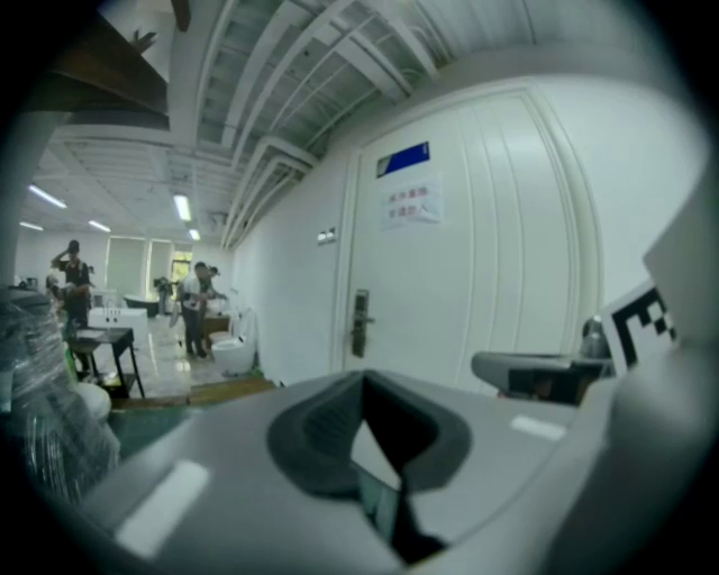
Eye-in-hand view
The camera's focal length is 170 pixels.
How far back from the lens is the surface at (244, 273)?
3.2 metres

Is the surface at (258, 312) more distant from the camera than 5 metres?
nope

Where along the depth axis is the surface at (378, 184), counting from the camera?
0.8 metres

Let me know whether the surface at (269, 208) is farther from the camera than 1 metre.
yep

